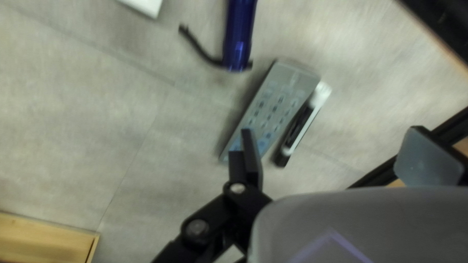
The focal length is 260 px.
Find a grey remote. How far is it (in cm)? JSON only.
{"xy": [277, 99], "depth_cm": 26.5}
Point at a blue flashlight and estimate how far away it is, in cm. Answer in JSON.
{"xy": [239, 34], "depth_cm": 21.8}
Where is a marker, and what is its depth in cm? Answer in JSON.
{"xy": [303, 122], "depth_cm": 28.7}
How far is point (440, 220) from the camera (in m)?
0.07
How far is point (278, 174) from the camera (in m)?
0.37
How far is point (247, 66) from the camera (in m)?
0.24
